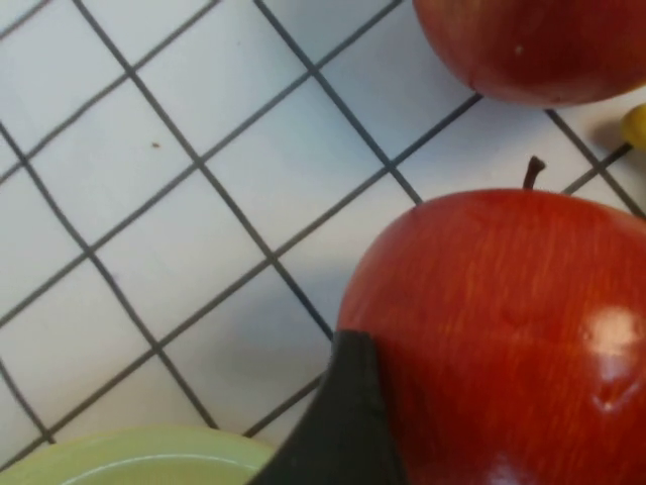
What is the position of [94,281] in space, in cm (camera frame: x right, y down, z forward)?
(-7.5, 1.1, 20.6)

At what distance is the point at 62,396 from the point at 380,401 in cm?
15.4

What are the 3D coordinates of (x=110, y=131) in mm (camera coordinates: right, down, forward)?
(-71, -40, 208)

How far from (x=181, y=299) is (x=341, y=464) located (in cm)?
14.1

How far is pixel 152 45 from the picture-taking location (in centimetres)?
20.8

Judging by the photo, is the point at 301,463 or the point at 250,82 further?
the point at 250,82

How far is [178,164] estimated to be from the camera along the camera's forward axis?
20.3cm

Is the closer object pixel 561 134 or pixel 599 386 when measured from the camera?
pixel 599 386

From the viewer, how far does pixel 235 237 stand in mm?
199

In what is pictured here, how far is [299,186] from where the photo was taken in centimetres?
19.5

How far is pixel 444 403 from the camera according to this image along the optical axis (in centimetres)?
8.8

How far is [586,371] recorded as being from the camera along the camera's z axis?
83 mm

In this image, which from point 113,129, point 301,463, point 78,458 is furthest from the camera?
point 113,129

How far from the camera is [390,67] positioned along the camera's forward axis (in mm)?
198

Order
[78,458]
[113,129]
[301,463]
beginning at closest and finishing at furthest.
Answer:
[301,463], [78,458], [113,129]

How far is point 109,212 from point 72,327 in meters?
0.040

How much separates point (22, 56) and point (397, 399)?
0.624 feet

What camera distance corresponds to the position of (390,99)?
196 millimetres

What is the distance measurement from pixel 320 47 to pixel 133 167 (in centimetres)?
7.4

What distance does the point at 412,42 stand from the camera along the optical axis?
0.651ft

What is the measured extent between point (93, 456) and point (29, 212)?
8.6 centimetres

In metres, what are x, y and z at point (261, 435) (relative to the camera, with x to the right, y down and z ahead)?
(-0.018, 0.060, 0.198)

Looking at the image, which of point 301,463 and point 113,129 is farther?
point 113,129
